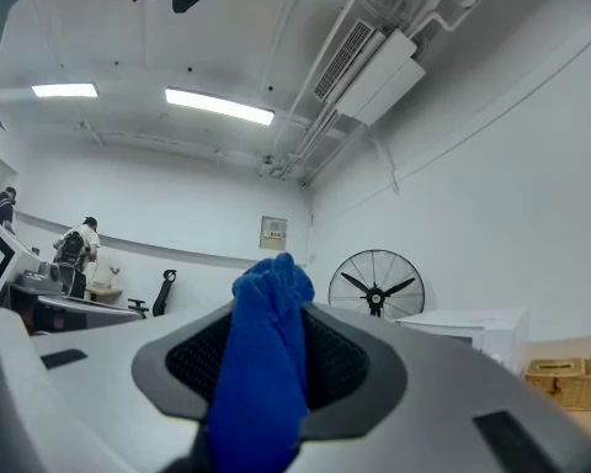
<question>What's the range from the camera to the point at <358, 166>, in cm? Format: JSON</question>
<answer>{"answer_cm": 236}</answer>
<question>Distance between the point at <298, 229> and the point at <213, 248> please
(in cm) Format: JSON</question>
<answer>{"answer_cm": 148}</answer>
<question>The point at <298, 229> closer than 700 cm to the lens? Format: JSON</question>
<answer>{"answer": true}</answer>
